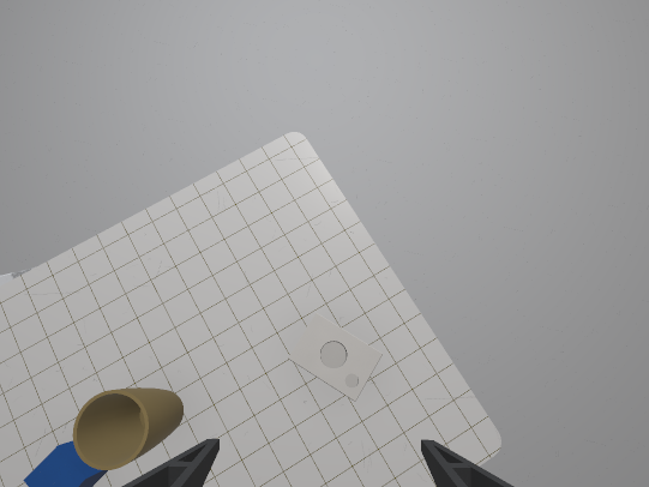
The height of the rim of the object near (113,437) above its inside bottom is 8 centimeters.
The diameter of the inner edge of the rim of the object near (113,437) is 5 centimeters.
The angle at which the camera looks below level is 73 degrees.
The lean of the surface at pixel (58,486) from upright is 90 degrees.
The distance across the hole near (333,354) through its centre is 2 centimeters.
